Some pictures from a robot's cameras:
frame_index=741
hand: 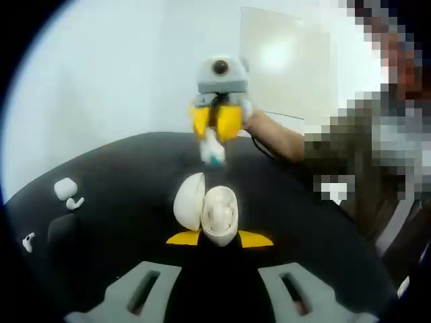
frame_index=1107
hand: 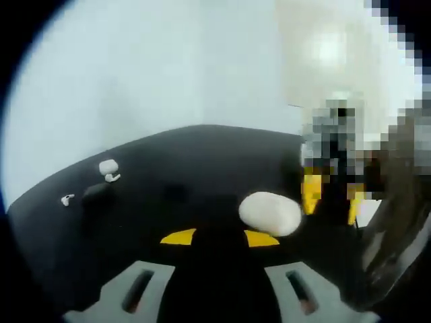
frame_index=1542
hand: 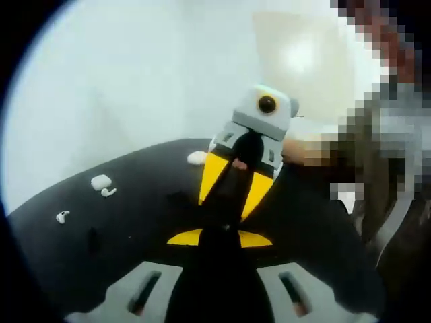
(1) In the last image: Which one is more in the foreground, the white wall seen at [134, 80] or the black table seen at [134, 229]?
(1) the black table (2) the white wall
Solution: (1) the black table
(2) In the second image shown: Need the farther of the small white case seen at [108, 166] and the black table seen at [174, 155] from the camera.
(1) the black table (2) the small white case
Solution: (1) the black table
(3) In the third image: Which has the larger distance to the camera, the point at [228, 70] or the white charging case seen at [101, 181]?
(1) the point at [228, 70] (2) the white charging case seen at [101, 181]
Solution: (1) the point at [228, 70]
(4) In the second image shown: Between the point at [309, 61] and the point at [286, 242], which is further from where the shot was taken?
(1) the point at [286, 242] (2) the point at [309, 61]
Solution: (2) the point at [309, 61]
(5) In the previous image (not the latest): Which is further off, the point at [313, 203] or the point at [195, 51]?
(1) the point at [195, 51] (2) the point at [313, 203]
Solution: (1) the point at [195, 51]
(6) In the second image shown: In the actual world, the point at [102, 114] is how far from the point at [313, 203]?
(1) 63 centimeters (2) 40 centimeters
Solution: (1) 63 centimeters
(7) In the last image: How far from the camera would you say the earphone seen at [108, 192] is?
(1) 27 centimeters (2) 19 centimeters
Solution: (2) 19 centimeters
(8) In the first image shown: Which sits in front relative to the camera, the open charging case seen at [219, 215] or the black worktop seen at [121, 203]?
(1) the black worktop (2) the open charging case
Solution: (2) the open charging case
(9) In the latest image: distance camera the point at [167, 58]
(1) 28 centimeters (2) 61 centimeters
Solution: (2) 61 centimeters
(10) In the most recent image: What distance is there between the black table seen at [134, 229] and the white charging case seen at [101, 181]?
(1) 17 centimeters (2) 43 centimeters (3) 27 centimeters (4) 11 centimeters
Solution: (1) 17 centimeters
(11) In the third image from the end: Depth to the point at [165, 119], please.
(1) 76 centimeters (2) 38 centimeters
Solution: (1) 76 centimeters
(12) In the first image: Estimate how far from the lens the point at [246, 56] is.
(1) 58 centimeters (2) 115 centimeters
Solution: (1) 58 centimeters
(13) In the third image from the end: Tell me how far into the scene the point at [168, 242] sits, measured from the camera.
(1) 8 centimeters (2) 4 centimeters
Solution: (1) 8 centimeters
